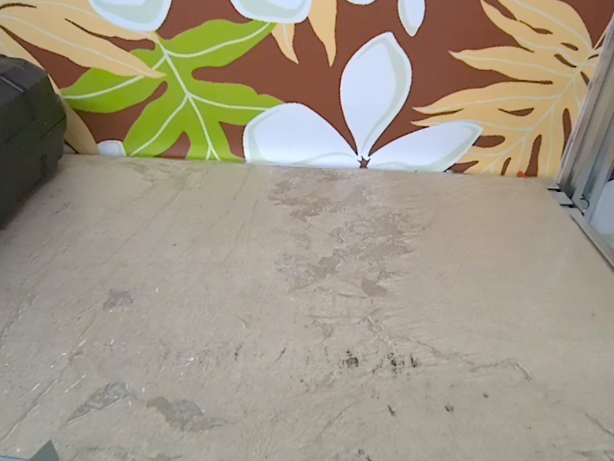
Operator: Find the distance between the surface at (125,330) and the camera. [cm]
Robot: 29.3
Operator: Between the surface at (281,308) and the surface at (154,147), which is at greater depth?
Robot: surface at (154,147)
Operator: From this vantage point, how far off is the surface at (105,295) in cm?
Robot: 31.6
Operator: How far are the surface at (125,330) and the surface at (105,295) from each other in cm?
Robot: 3.4
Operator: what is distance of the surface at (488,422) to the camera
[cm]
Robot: 25.2
